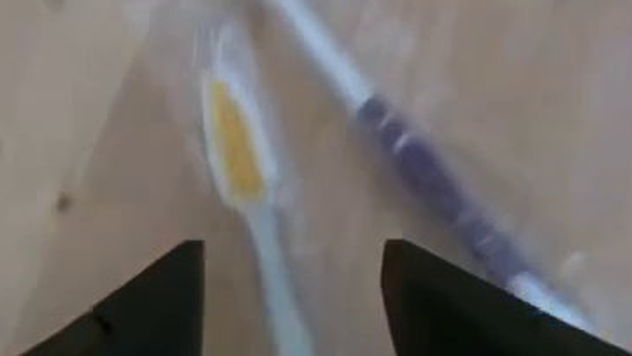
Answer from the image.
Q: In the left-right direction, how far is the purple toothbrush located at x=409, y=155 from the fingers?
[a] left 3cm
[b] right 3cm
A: b
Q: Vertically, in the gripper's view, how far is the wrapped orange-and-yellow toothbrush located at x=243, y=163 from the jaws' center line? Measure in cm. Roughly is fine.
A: Up 1cm.
